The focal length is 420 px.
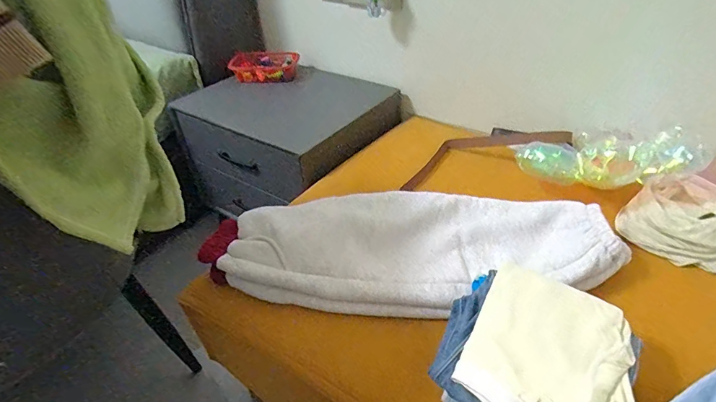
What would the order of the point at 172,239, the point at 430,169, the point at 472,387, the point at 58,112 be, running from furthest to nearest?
the point at 172,239 → the point at 430,169 → the point at 58,112 → the point at 472,387

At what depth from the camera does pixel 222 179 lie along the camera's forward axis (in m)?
1.031

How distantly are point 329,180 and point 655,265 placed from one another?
2.010 feet

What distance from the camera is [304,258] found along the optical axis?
617 mm

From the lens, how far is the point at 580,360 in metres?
0.414

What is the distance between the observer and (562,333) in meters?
0.436

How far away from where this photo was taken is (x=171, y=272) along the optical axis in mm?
1131

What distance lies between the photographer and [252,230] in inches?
25.73

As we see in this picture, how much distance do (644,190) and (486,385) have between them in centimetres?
51.2

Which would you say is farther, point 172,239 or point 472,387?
point 172,239

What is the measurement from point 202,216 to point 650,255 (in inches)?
38.31

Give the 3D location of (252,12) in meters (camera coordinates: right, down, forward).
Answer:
(-0.318, -0.568, 1.294)

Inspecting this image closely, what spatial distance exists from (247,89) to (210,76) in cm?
24.5

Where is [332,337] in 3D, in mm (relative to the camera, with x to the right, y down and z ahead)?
(-37, 200, 600)

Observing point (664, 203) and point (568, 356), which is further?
point (664, 203)

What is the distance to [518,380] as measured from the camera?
39.7cm

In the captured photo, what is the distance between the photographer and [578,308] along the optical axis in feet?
1.494

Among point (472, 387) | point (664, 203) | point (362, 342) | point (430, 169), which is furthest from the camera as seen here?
point (430, 169)

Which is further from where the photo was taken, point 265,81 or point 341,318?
point 265,81

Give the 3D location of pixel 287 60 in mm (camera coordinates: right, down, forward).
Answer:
(-191, -381, 1160)

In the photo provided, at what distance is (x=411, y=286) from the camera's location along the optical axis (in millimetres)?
577

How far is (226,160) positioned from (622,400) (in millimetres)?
894

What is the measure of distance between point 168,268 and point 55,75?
0.782 metres
